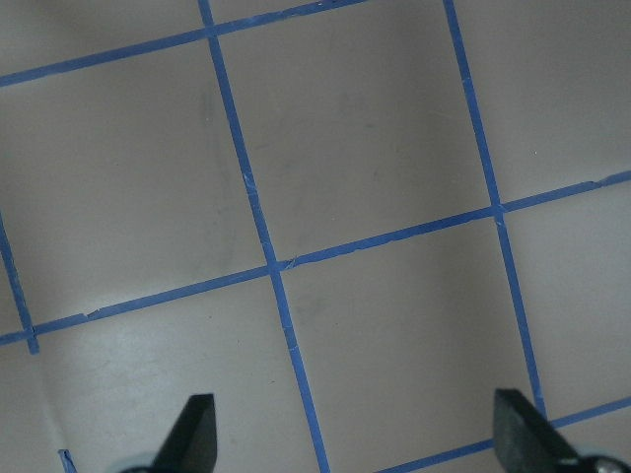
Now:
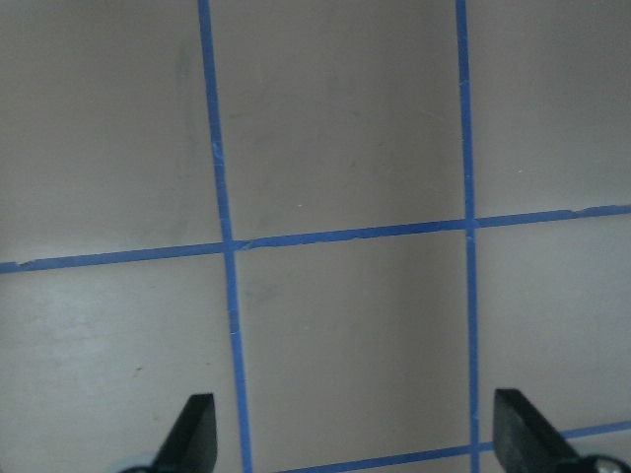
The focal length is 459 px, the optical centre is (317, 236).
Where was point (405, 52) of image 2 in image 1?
[407, 62]
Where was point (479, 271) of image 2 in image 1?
[515, 253]
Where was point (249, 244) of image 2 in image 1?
[293, 263]
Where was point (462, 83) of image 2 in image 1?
[465, 80]
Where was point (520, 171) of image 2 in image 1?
[536, 152]
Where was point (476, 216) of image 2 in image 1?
[502, 201]
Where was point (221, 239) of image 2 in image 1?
[265, 263]
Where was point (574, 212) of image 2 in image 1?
[596, 182]
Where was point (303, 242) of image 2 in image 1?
[342, 253]
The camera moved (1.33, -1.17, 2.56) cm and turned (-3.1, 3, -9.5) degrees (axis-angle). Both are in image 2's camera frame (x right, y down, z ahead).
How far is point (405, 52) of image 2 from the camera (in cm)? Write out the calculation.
Match in image 1: (407, 62)
Lens distortion: small
With the camera's turn undone = (407, 62) rotated by (3.1, -3, 9.5) degrees = (414, 51)
Shift in x = 414 − 405 = 9 px, too small to triangulate
Estimated depth ≈ 42.9 cm
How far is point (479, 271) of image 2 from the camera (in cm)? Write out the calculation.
Match in image 1: (515, 253)
Lens distortion: small
With the camera's turn undone = (515, 253) rotated by (3.1, -3, 9.5) degrees = (483, 258)
Shift in y = 258 − 271 = -13 px
Pixels from centre = 258 − 236 = 22 px
Depth = (focal length × move down − pixels from centre × move ahead) / shift = (459 × (-1.17) − 22 × 2.56) / (-13) = (-537.03 − 56.32) / (-13) = -593.35 / (-13) = 45.6 cm
